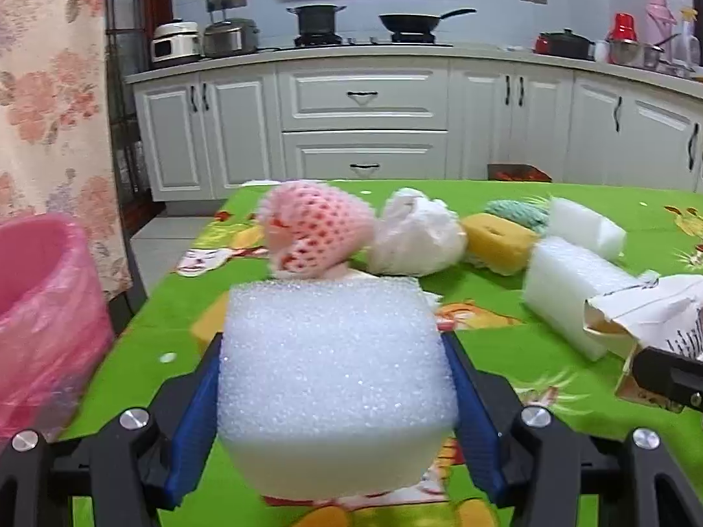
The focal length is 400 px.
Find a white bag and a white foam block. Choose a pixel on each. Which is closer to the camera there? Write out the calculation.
White bag: at (418, 237), depth ≈ 29.6 cm
White foam block: at (335, 383), depth ≈ 9.4 cm
Comparison: 9.4 < 29.6
Answer: white foam block
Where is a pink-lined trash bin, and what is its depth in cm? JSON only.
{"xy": [26, 313], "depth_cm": 17.3}
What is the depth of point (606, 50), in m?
1.237
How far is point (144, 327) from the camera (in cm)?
28.1
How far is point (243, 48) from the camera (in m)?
1.816
